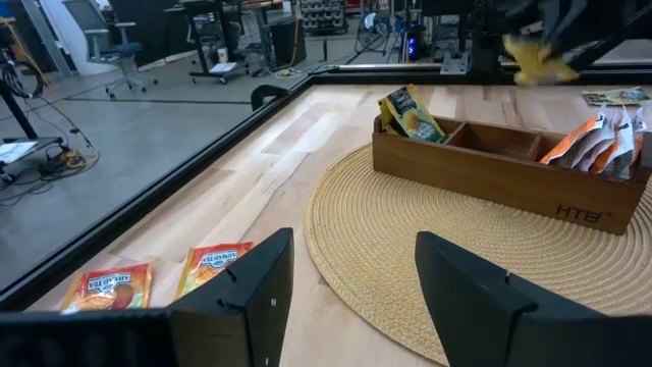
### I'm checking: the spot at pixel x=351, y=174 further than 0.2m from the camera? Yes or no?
Yes

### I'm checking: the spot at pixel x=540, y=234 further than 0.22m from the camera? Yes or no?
Yes

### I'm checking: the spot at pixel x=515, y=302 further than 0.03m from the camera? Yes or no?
Yes

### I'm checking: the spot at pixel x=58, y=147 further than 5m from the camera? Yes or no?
No

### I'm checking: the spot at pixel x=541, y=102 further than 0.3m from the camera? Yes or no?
Yes

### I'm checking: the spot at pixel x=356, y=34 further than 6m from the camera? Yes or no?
No

